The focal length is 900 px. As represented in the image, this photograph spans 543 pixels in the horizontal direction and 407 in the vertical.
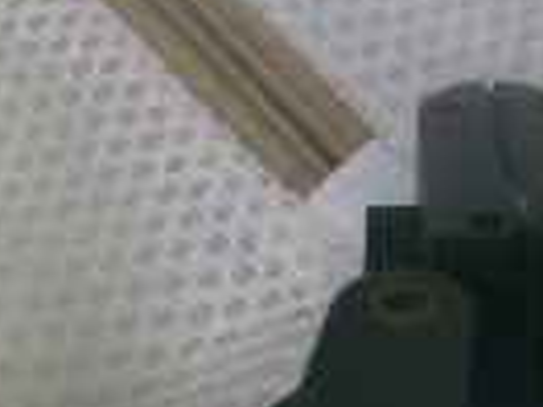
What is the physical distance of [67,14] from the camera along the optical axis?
0.363 feet

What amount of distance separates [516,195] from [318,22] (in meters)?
0.04

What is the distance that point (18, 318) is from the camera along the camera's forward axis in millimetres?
95

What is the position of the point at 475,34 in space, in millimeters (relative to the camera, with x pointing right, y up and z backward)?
(23, 19, -98)

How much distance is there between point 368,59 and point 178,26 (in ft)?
0.08

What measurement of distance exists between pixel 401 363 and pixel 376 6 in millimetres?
53

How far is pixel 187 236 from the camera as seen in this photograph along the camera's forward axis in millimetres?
94

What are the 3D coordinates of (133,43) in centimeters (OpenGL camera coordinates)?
(-1.6, 1.9, -10.6)

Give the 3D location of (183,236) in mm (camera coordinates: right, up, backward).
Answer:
(-9, -3, -94)

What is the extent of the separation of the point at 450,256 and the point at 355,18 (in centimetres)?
3.9

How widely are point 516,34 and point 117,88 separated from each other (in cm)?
4.5

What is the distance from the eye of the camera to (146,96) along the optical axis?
102mm

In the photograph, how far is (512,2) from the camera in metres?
0.10

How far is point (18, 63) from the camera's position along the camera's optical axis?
0.351 ft

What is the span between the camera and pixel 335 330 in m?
0.07

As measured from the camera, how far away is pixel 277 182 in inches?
3.73

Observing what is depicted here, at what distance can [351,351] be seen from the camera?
63 millimetres
